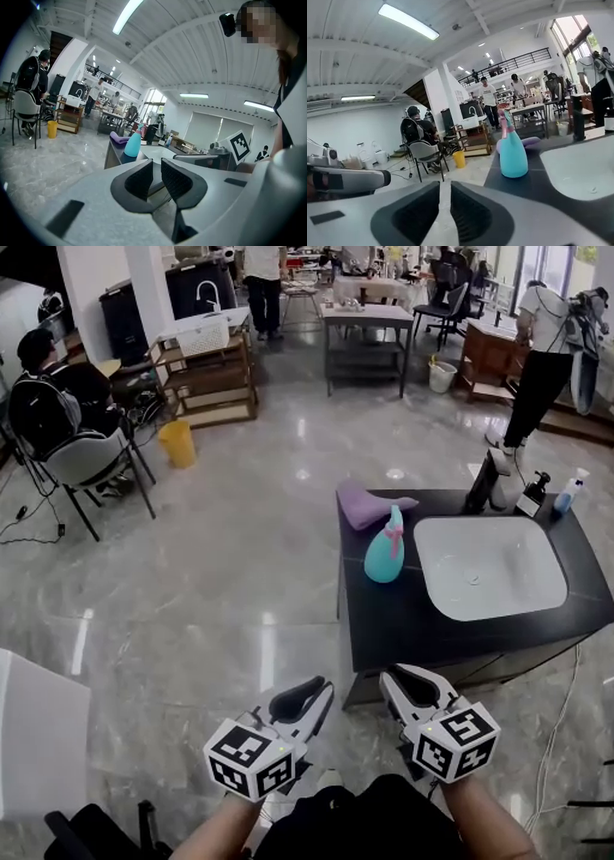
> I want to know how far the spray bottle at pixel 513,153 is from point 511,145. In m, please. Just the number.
0.02
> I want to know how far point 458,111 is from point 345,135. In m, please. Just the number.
4.26
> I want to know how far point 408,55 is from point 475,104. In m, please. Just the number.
2.18
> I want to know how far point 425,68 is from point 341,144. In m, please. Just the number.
4.11
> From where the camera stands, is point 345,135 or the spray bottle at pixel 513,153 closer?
spray bottle at pixel 513,153
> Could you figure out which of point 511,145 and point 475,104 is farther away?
point 475,104
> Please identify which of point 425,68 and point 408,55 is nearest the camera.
point 408,55
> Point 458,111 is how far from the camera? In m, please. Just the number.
3.09
